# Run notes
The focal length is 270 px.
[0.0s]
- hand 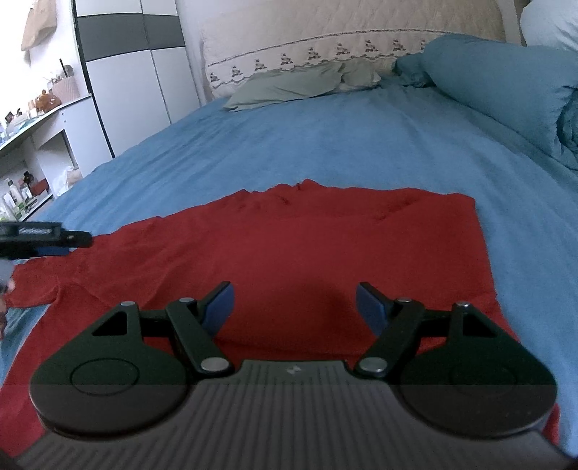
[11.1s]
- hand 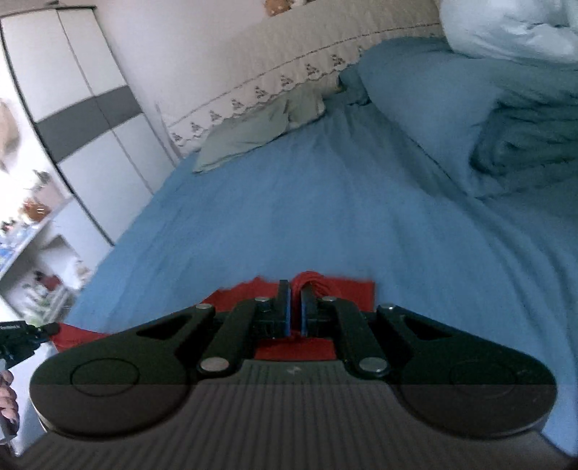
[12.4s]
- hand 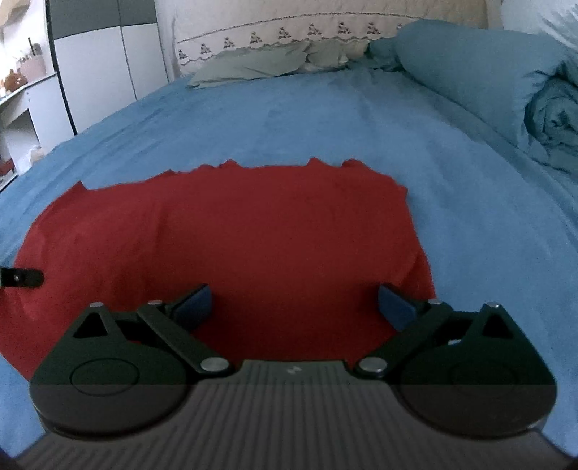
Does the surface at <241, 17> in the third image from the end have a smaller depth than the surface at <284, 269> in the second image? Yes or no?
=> No
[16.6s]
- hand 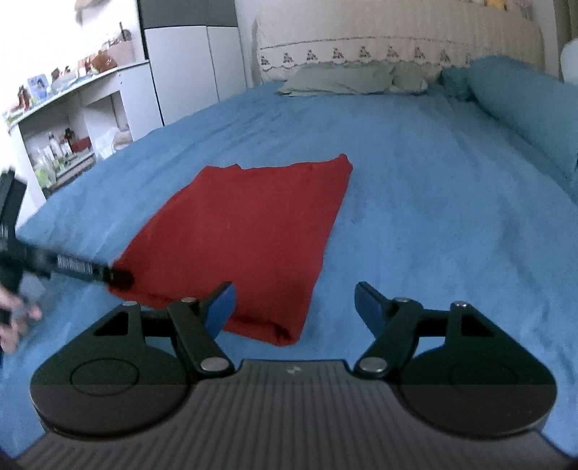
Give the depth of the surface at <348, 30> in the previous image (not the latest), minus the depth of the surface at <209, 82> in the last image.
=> -21.1 cm
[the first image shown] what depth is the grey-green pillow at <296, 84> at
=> Approx. 99.1 cm
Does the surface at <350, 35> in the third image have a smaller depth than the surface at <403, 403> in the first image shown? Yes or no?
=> No
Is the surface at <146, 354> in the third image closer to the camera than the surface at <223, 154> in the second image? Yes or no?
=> Yes
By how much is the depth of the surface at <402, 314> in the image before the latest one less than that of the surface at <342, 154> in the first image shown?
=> 32.7 cm
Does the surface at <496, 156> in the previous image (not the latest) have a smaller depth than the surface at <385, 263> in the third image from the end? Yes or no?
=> Yes
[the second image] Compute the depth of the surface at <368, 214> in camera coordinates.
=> Approx. 49.4 cm
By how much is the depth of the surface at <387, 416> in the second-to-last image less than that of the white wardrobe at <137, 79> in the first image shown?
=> 97.9 cm
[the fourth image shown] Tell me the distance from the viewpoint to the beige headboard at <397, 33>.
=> Approx. 111.0 cm
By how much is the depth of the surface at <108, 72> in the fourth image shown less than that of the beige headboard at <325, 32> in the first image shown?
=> 37.4 cm
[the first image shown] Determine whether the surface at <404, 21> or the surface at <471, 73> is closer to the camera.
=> The surface at <471, 73>
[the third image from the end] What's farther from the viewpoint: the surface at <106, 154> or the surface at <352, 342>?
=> The surface at <106, 154>
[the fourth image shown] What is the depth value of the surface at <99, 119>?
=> Approx. 100.2 cm
